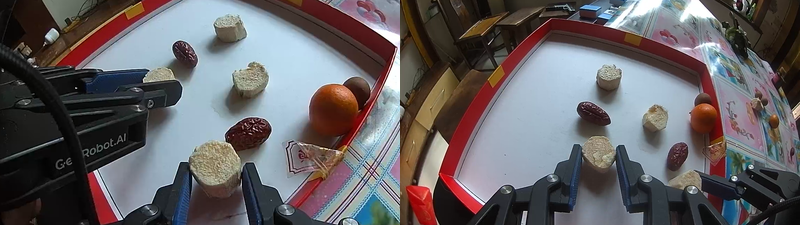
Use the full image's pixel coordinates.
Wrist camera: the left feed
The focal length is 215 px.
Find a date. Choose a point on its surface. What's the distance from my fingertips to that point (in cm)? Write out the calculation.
Where the fingertips would meet: pixel (215, 174), depth ≈ 12.9 cm
Date: pixel (249, 133), depth ≈ 13.1 cm
Forward = object depth - fingertip depth = 13.1 - 12.9 = 0.2 cm
Right of the fingertips ≈ 2.1 cm
Down from the fingertips ≈ -2.6 cm
Distance = sqrt(forward^2 + right^2 + down^2) = sqrt(0.2^2 + 2.1^2 + (-2.6)^2) = 3.3 cm
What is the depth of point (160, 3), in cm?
24.7
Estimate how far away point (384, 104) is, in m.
0.143
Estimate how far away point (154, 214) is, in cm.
7.5
